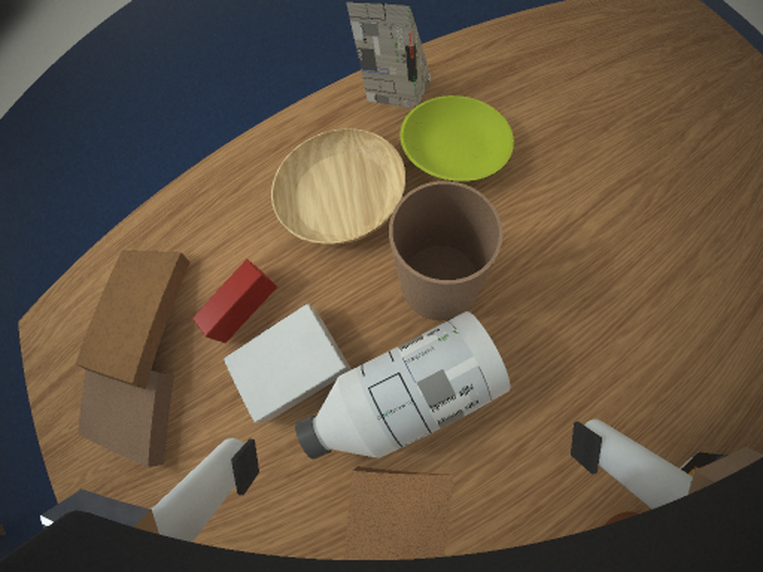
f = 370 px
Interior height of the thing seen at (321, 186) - 19 mm
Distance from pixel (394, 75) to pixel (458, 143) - 94 mm
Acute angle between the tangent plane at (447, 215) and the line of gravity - 0°
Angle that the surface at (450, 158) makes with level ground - 0°
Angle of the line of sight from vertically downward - 18°
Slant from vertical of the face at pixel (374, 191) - 90°
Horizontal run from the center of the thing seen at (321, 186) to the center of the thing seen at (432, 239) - 127 mm
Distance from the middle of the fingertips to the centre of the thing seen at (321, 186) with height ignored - 218 mm
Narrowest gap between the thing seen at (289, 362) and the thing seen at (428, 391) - 5 mm
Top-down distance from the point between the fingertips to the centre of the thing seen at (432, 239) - 116 mm
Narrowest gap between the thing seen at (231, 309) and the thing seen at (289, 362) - 21 mm
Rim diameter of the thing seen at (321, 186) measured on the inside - 121 mm
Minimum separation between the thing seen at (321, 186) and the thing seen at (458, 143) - 6 mm
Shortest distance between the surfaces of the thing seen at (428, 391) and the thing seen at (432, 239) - 4 mm
